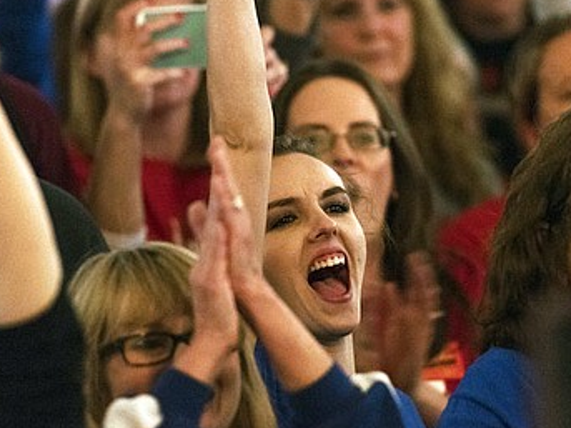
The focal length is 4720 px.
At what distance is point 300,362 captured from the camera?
229 inches

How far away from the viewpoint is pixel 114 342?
6.47 meters

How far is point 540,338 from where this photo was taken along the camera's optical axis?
4.66m

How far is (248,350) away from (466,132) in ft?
12.2

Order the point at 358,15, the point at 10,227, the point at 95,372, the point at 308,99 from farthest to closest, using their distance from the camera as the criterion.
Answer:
the point at 358,15 > the point at 308,99 > the point at 95,372 > the point at 10,227

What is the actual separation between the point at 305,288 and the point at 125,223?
163 centimetres

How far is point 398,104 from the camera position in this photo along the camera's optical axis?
34.1ft

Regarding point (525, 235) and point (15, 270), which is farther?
point (525, 235)

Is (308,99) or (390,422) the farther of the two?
(308,99)

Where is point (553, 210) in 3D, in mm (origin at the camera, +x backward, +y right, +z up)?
(-6698, 380, 5)

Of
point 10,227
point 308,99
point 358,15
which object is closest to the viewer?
point 10,227

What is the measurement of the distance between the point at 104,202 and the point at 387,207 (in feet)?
1.70

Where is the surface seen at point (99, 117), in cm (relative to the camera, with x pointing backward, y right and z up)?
(-960, -38, 20)

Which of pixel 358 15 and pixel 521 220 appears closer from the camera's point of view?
pixel 521 220

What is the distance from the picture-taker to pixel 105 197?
8673 millimetres

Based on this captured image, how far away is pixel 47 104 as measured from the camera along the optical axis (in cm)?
858

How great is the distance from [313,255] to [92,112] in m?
2.56

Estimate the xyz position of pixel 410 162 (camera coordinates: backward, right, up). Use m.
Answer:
(-8.81, 0.23, 0.10)

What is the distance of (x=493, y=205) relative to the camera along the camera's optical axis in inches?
360

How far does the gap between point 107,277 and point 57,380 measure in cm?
107

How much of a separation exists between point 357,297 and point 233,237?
4.04 feet

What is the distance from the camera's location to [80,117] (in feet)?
31.5

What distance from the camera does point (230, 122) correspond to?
6.73 metres
